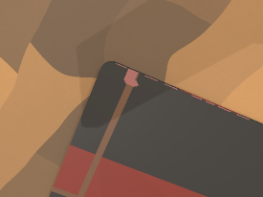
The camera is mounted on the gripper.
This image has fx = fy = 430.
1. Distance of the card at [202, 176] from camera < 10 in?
yes
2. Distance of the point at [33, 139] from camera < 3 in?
no
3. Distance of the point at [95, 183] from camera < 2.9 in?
no
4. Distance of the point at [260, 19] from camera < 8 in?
yes
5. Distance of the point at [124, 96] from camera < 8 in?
yes
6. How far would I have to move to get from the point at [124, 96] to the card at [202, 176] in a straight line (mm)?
35
